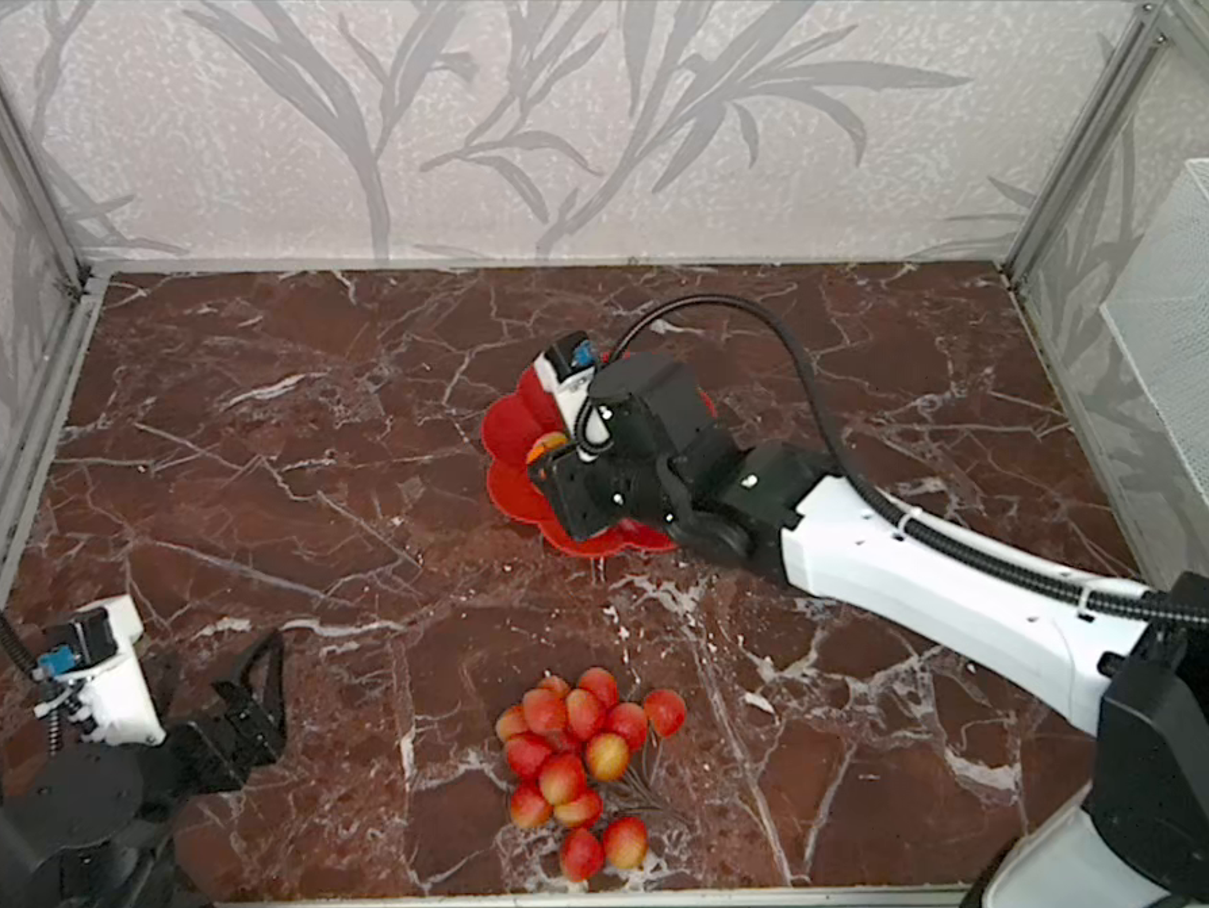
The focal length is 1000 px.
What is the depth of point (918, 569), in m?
0.528
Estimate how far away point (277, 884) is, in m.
0.800
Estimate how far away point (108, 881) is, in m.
0.527
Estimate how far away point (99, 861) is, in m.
0.508
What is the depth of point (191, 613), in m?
0.949
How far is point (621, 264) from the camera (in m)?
1.270
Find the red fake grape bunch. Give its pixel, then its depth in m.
(565, 739), 0.831 m
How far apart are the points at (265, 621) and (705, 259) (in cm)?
67.2
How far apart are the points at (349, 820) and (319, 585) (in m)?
0.219
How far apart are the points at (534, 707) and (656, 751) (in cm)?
13.0
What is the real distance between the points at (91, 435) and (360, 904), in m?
0.564
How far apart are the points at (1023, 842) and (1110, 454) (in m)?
0.644
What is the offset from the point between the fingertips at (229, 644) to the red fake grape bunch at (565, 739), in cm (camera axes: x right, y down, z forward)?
24.9, 11.3, 11.6
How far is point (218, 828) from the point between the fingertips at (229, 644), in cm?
22.2
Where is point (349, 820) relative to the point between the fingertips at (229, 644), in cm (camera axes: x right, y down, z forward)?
6.8, 18.1, 11.6
